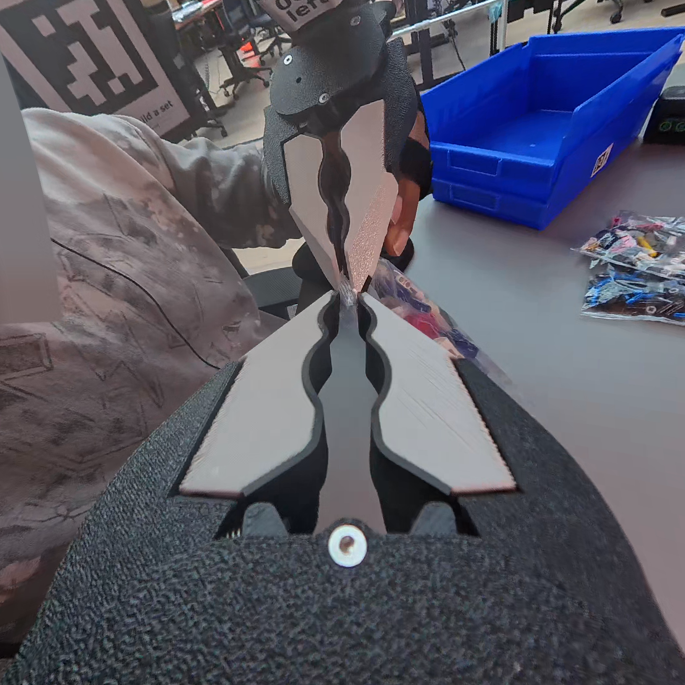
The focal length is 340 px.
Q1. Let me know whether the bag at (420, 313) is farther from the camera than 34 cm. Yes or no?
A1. No.

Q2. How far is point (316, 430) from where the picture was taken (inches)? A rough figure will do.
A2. Approximately 3 in.

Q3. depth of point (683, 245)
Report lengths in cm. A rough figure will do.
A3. Looks like 34 cm.

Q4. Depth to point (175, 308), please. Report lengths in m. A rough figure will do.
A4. Roughly 0.32 m.

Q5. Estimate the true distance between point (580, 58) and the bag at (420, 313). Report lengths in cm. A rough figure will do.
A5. Just about 59 cm.

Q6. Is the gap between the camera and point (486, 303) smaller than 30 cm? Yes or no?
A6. No.

